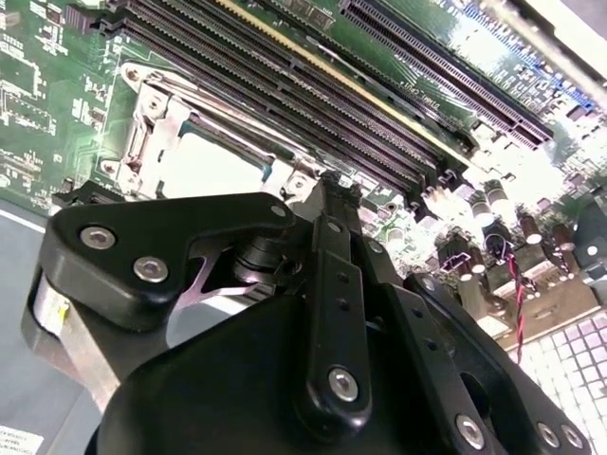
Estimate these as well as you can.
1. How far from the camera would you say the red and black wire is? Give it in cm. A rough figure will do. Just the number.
17
